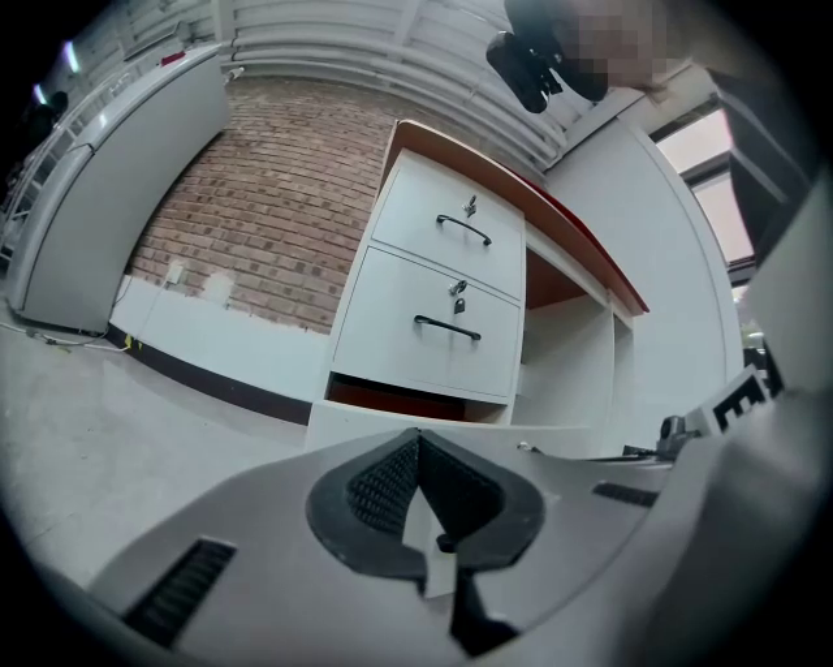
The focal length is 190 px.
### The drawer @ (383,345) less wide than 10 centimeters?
nope

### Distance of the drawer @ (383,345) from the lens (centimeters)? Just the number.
26.2

